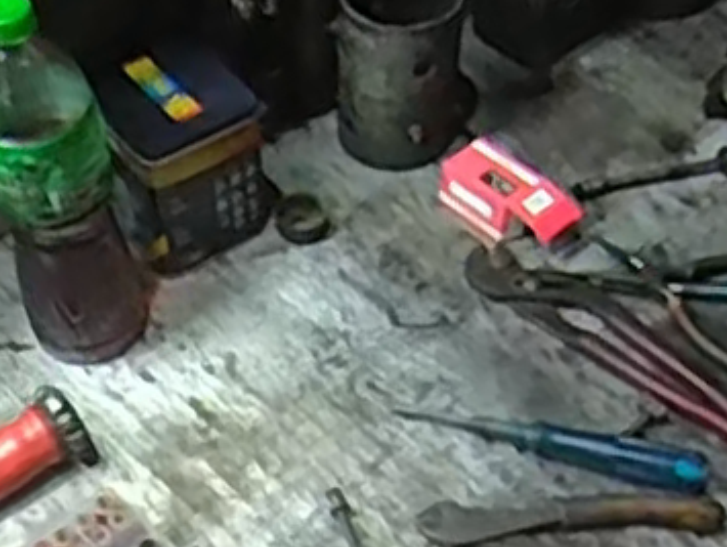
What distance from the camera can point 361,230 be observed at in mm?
935

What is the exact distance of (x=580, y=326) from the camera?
867mm

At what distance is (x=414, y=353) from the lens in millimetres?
857

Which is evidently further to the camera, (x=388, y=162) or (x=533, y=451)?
(x=388, y=162)

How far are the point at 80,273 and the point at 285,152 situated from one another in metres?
0.26

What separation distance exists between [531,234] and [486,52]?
9.06 inches

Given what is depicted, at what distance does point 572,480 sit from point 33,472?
339mm

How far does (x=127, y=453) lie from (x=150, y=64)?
10.69 inches

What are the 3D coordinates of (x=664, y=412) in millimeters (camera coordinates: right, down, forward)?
(193, 91, 821)

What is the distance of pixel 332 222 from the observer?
938 mm

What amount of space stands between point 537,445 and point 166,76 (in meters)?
0.35

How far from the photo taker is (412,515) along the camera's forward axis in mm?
762

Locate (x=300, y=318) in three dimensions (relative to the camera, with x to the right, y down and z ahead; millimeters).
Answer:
(-45, 32, 874)

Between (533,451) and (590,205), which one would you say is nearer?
(533,451)

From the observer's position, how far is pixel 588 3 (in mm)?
1058

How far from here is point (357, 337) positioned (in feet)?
2.83

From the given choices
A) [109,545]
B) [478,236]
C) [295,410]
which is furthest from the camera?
[478,236]

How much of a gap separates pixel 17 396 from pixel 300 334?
199 millimetres

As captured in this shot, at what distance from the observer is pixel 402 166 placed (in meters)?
0.96

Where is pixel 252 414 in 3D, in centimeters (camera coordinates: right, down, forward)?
(-7.3, 9.4, 81.8)

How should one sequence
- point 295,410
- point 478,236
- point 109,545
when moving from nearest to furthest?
point 109,545 < point 295,410 < point 478,236

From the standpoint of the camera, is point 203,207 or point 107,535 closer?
point 107,535

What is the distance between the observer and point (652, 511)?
0.76 m
